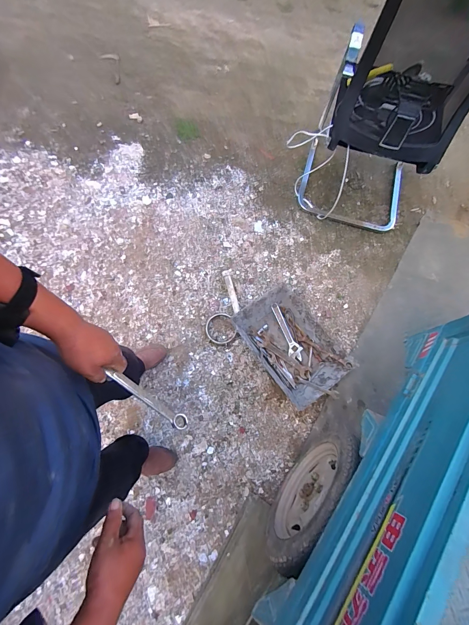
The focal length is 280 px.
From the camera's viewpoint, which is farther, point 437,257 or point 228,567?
point 437,257

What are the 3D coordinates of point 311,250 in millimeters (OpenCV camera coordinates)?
(395, -316, 1420)

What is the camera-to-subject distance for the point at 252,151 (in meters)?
1.548

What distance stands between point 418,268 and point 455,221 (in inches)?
15.41

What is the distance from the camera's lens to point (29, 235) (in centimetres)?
140.4

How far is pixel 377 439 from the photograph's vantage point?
693 mm

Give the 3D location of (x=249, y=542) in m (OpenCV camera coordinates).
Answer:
(0.054, 0.837, 1.013)

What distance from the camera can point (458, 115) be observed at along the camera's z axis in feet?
3.231

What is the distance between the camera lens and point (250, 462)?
109.0 centimetres

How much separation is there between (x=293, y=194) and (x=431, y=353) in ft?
3.563

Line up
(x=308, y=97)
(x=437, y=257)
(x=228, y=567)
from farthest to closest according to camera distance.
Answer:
1. (x=308, y=97)
2. (x=437, y=257)
3. (x=228, y=567)

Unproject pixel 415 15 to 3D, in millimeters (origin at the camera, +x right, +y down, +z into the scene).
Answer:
(983, -1616, 1511)

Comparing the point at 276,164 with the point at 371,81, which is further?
the point at 276,164

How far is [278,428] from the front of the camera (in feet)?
3.785

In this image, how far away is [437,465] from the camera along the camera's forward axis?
502 millimetres

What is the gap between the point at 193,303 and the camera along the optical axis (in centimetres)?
132.2

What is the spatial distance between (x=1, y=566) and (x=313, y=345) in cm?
114.8

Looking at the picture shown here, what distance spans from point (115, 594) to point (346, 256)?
143.4 cm

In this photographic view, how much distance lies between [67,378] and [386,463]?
2.184ft

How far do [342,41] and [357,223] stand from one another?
123.2 cm

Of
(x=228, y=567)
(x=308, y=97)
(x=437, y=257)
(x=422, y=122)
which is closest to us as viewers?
(x=228, y=567)

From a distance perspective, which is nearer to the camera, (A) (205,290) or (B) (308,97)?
(A) (205,290)

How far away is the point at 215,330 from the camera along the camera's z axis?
1.274 metres
